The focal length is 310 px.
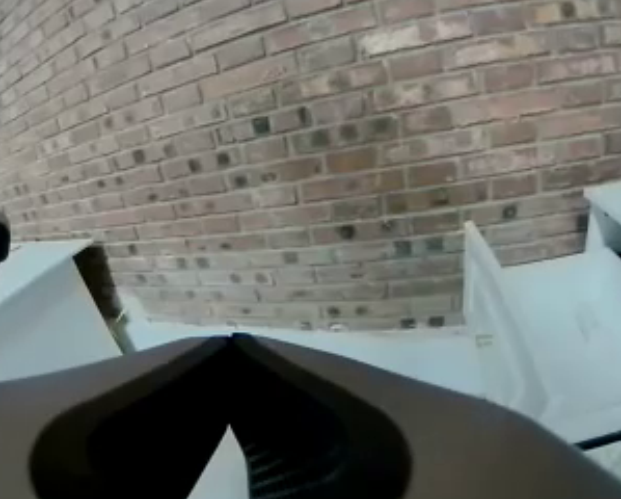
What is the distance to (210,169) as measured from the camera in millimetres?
754

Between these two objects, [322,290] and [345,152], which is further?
[322,290]

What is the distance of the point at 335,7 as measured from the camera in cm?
53.0

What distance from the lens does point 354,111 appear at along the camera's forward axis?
640mm

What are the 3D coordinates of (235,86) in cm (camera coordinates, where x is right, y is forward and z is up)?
(-16.1, 63.7, 37.2)

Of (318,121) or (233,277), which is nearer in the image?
(318,121)

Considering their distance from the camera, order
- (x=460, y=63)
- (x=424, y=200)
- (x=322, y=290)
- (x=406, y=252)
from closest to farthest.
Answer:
1. (x=460, y=63)
2. (x=424, y=200)
3. (x=406, y=252)
4. (x=322, y=290)

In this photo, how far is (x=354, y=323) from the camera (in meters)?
0.937

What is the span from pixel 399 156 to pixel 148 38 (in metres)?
0.671

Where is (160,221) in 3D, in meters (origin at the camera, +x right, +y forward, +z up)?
(-0.445, 0.866, 0.075)

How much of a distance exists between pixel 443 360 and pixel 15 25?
171.5 centimetres

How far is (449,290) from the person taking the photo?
2.744 feet

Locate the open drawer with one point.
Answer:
(590, 331)

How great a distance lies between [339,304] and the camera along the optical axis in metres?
0.911

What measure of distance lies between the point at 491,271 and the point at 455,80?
383 millimetres

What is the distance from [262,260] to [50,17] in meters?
0.985

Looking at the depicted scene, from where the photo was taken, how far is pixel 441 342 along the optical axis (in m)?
0.894

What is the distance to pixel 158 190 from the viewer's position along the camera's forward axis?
2.657 feet
